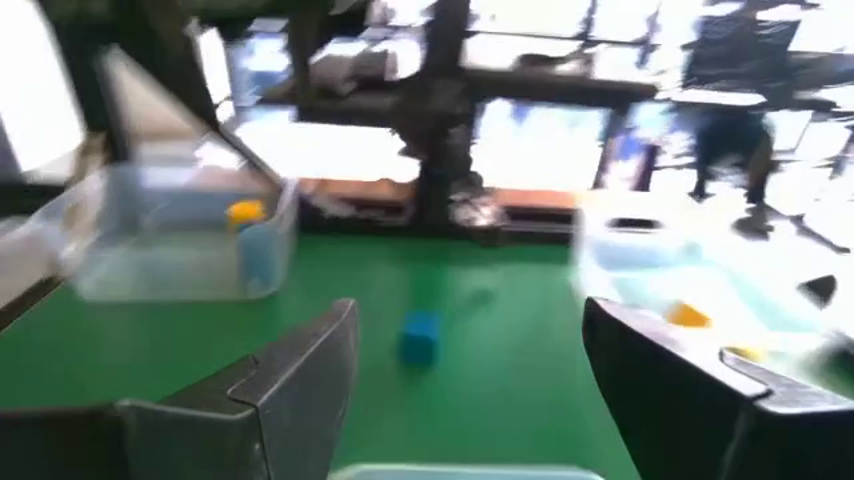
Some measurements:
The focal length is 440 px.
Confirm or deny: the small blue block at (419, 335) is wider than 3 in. nope
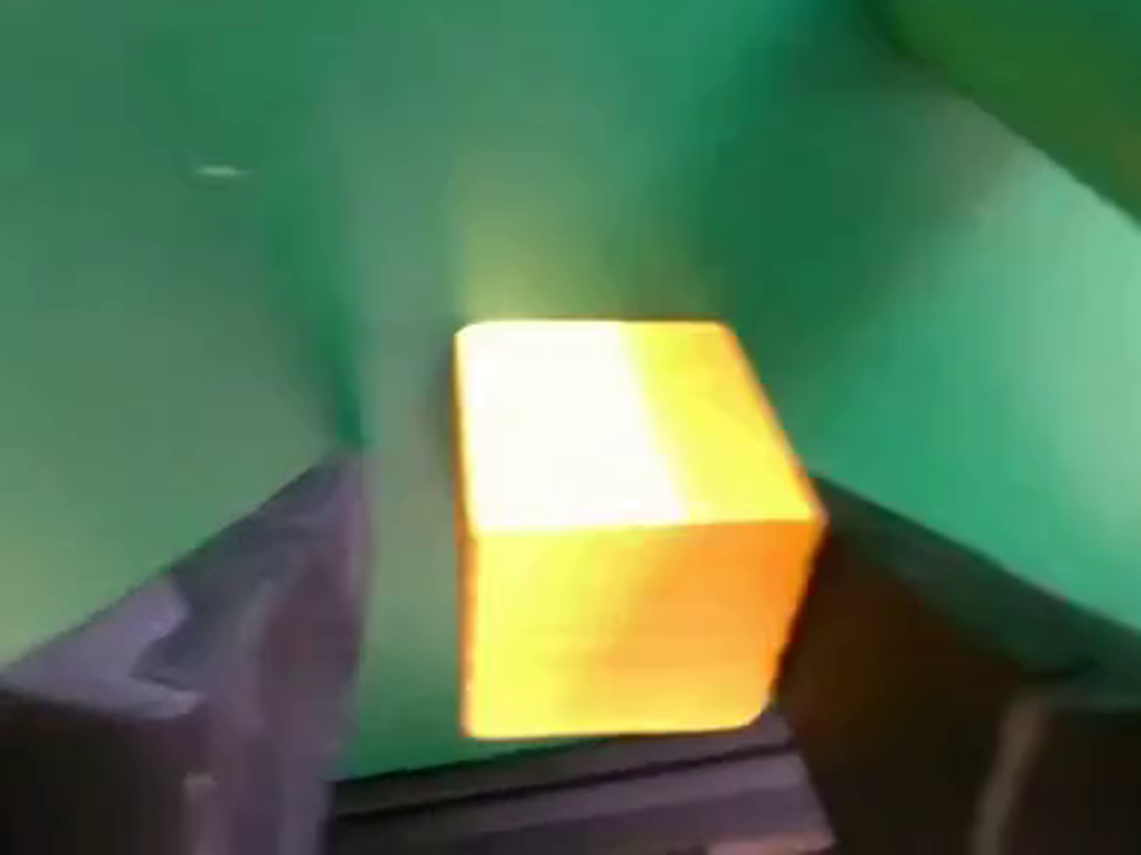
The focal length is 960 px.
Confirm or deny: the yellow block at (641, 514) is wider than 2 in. nope
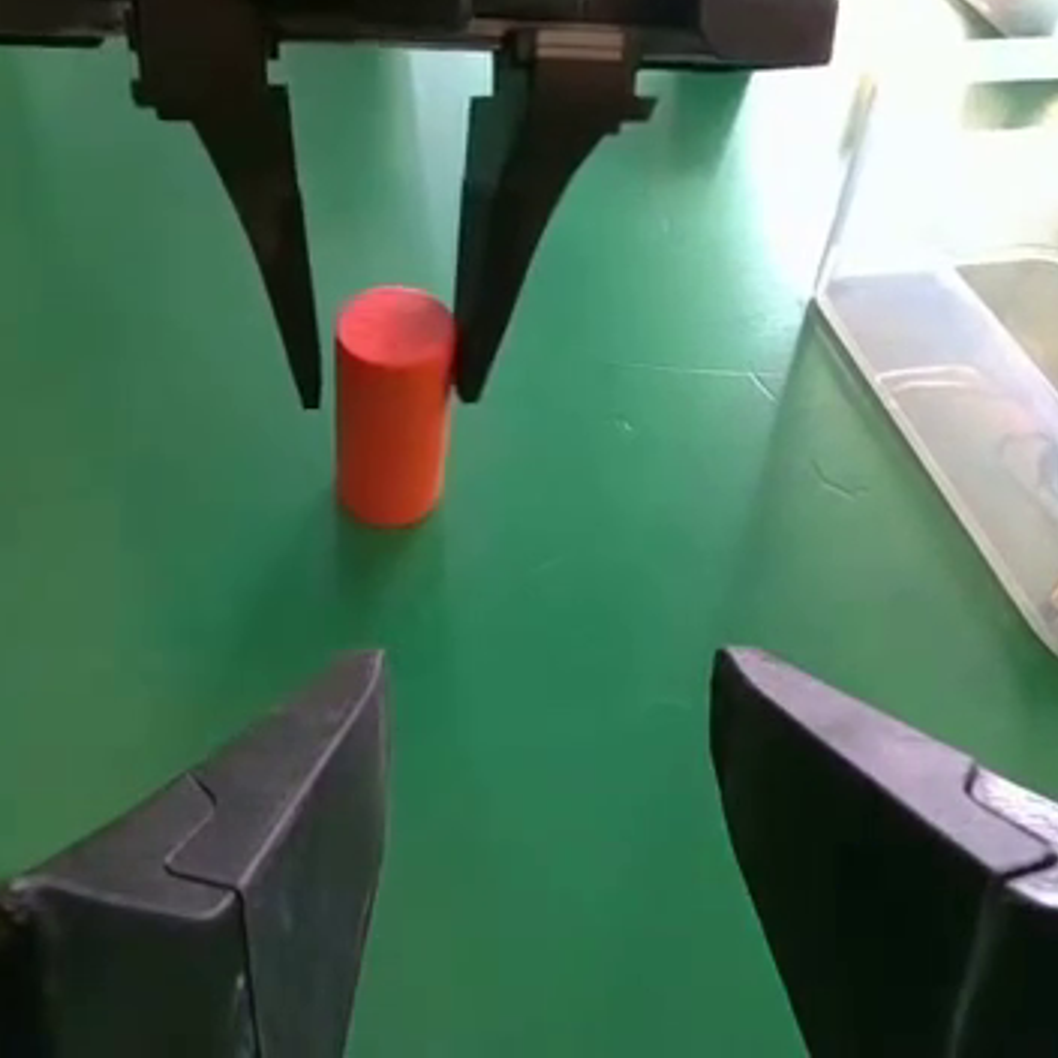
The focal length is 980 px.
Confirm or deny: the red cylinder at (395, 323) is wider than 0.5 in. yep
